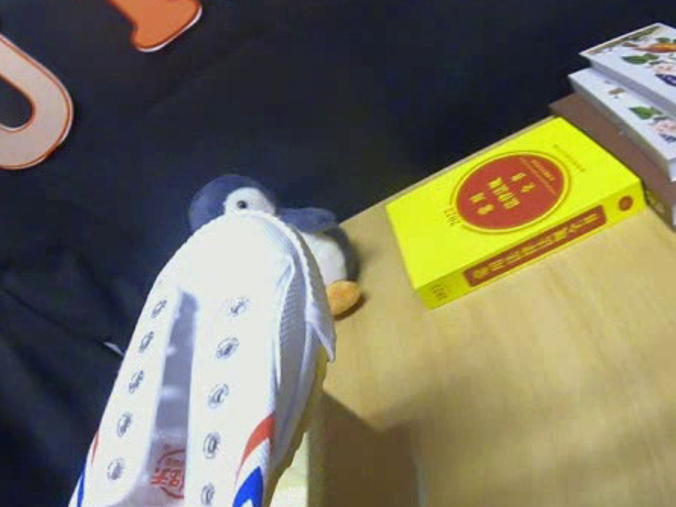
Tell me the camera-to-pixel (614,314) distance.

I'd estimate 15.3in.

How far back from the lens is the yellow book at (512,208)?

Estimated at 20.0in.

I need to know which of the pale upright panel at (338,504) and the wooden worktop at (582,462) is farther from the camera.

The wooden worktop is further.

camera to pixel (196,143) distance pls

Somewhere near 29.8in.

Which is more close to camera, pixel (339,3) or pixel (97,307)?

Pixel (339,3) is closest.

